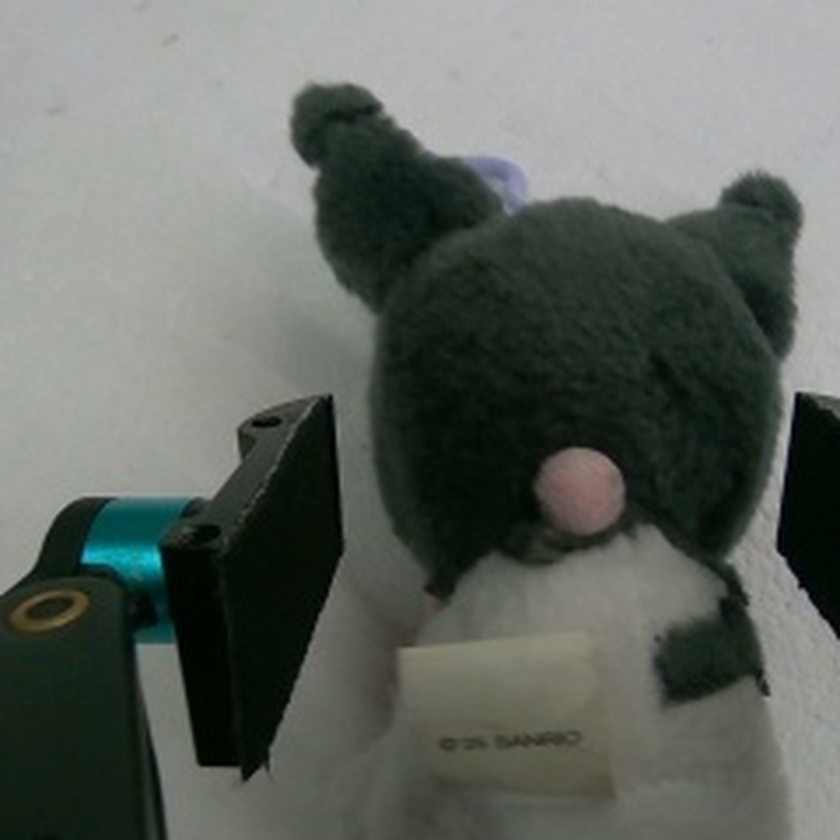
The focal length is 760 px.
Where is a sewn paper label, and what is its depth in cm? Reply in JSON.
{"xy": [502, 694], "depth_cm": 7.1}
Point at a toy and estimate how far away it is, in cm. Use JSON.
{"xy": [582, 341], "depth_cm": 9.1}
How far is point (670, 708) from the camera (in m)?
0.076
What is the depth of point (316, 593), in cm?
9.1
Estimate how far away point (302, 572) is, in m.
0.087
